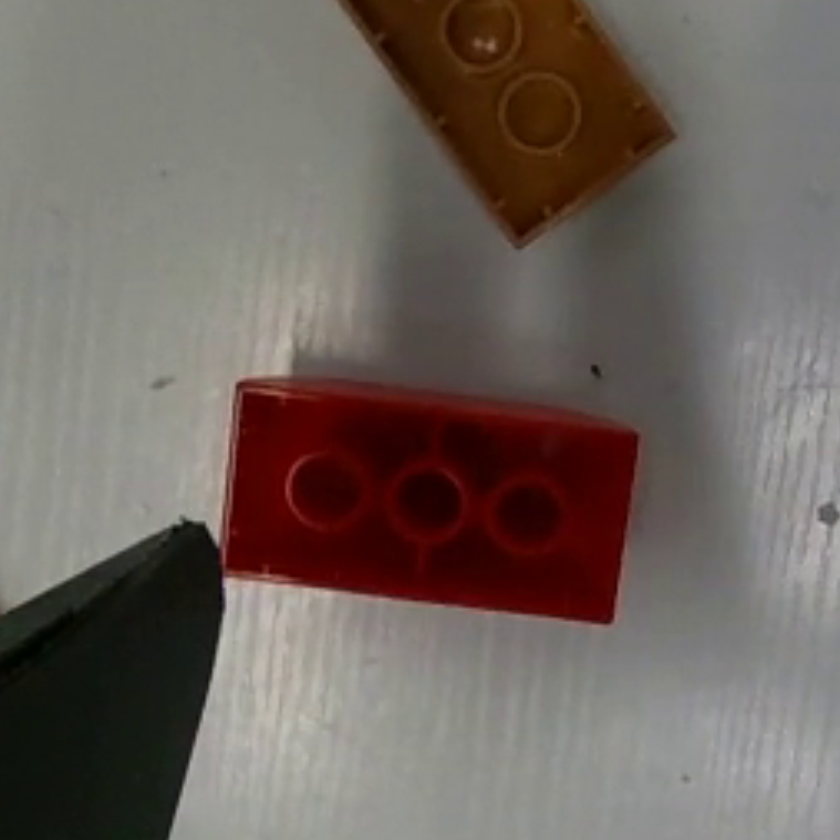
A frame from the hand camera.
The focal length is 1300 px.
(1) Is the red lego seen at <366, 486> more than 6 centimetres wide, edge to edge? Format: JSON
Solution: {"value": false}
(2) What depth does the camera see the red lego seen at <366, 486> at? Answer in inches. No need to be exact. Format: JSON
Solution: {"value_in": 8}
